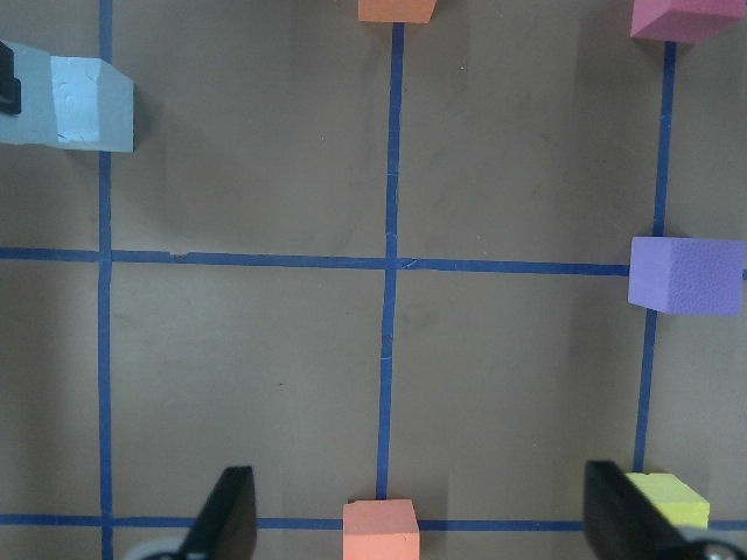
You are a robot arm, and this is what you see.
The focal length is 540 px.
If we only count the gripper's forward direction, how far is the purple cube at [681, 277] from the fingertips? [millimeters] 267 millimeters
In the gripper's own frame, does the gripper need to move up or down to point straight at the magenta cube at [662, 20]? Up
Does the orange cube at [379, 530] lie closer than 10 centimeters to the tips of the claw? No
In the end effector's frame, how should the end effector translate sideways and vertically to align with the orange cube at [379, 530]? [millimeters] Left by 10 millimeters and down by 176 millimeters
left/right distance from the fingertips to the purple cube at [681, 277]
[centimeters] Right by 22.4 centimeters
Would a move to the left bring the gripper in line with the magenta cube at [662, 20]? No
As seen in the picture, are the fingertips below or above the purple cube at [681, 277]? Below
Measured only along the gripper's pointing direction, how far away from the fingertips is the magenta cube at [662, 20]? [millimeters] 293 millimeters
